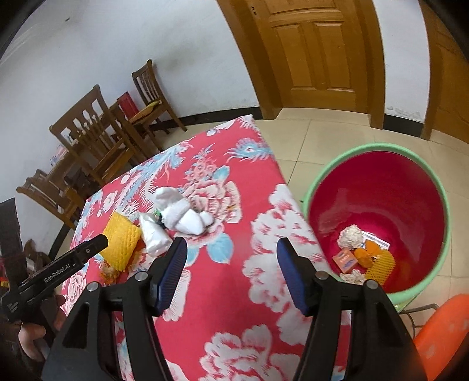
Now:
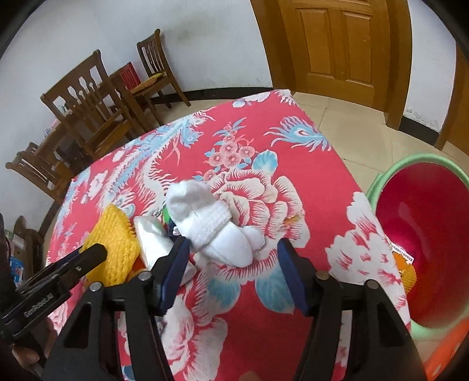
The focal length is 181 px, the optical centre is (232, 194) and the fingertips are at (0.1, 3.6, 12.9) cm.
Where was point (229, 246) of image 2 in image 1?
[189, 223]
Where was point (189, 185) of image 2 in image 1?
[165, 188]
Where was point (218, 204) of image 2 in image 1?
[184, 199]
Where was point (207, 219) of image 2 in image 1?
[176, 207]
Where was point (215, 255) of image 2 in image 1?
[181, 229]
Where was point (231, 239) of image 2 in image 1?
[190, 218]
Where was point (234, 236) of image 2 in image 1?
[193, 217]
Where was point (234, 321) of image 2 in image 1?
[195, 270]
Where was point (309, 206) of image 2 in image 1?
[244, 197]
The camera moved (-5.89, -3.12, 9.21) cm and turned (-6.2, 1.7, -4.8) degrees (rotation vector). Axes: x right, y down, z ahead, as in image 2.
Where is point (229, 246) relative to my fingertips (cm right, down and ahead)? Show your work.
Same point in image 1: (189, 223)
Lens distortion: small
With the camera's turn undone = (189, 223) rotated by (6.2, -1.7, 4.8) degrees = (182, 199)
Shift in x = 182 - 229 = -47 px
Pixels from centre = 182 - 232 = -50 px
Depth = (focal length × move right - pixels from centre × move ahead) / shift = (181 × (-5.89) - (-50) × 9.21) / (-47) = (-1066.09 - (-460.5)) / (-47) = -605.59 / (-47) = 12.9 cm
Right of the camera ≈ -0.2 cm
Down from the camera ≈ 3.9 cm
Offset = (right, down, depth) - fingertips = (-0.2, 3.9, 12.9) - (0.1, 3.6, 12.9) = (-0.3, 0.3, 0.0) cm
Between the fingers? yes
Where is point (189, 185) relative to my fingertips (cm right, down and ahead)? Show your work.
Same point in image 1: (165, 188)
Lens distortion: too large to triangulate
Depth by eye ≈ 11.5 cm
Right of the camera = (x - centre x) × depth / focal length = (189 - 232) × 11.5 / 181 = -2.7 cm
Down from the camera = (y - centre y) × depth / focal length = (185 - 194) × 11.5 / 181 = -0.6 cm
Offset = (right, down, depth) - fingertips = (-2.7, -0.6, 11.5) - (0.1, 3.6, 12.9) = (-2.8, -4.2, -1.4) cm
Between the fingers? no
